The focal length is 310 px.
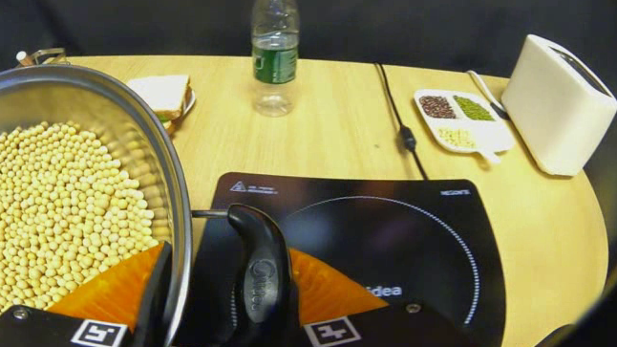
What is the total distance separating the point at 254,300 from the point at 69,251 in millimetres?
129

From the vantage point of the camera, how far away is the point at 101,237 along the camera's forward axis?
0.510ft

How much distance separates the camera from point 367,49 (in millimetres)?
611

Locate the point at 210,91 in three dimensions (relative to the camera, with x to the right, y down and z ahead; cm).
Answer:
(-16.3, -15.6, 47.8)

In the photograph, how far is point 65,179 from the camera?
166 millimetres

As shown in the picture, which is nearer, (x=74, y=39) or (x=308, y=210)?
(x=308, y=210)

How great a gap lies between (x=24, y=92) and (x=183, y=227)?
175mm

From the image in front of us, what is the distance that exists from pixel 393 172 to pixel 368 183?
0.094 m

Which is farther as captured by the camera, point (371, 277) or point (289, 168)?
point (289, 168)

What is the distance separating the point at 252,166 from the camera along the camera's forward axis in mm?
372

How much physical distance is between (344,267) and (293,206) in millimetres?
78

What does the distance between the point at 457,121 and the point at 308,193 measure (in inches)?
11.76

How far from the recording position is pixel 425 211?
0.277m

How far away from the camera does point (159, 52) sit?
0.586 metres

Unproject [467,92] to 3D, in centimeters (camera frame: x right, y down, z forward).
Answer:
(32.0, -14.9, 51.8)

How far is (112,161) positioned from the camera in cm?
18.2

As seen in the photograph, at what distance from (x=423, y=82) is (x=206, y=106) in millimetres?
403

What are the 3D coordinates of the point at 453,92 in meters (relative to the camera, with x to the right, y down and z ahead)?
(0.271, -0.142, 0.492)

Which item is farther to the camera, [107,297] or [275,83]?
[275,83]

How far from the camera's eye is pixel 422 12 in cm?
53.1

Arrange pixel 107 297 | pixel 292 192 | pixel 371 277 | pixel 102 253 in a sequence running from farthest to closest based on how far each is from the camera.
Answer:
pixel 292 192
pixel 371 277
pixel 102 253
pixel 107 297

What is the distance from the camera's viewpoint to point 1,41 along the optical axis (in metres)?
0.442

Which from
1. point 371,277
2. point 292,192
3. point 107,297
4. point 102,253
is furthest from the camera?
point 292,192
